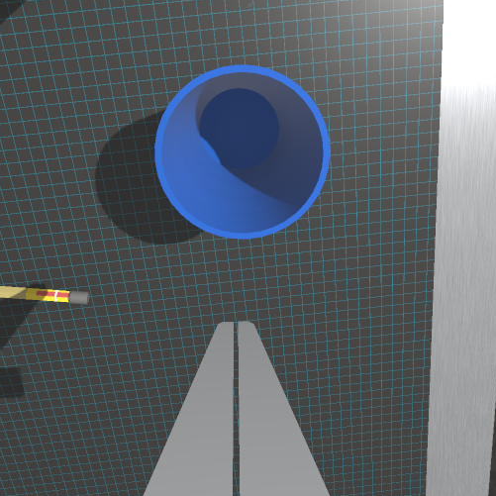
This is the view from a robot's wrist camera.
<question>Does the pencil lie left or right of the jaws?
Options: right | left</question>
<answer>left</answer>
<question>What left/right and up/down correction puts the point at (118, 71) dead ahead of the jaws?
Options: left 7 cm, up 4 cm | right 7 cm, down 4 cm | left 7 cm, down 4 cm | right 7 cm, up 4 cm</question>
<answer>left 7 cm, up 4 cm</answer>
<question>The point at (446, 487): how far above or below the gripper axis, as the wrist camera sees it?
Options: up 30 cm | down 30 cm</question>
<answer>down 30 cm</answer>
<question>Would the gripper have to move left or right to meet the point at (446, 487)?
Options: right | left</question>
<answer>right</answer>
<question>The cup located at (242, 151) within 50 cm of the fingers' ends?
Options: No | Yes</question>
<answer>Yes</answer>
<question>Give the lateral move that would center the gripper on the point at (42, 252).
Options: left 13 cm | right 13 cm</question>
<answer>left 13 cm</answer>
